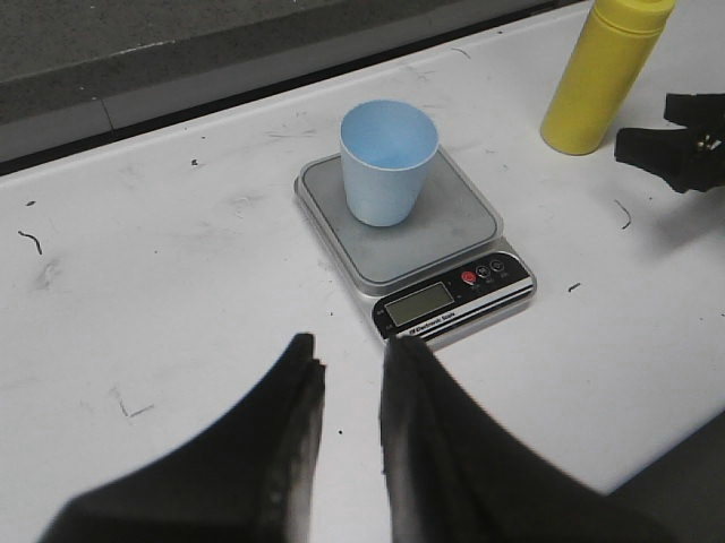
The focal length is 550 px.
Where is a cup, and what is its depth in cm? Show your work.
Location: (389, 138)
Edge pixels: (389, 101), (389, 225)
Size in pixels = 225 - 101 = 124 px
True size ≈ 9.8 cm
Distance = focal length × true size / size in pixels = 550 × 9.8 / 124 = 43.5 cm
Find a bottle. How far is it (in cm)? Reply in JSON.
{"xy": [623, 28], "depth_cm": 46.1}
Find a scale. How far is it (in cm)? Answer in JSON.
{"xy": [436, 276], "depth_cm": 45.3}
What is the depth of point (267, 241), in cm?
49.3
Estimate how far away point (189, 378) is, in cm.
41.4
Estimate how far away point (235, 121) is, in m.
0.580
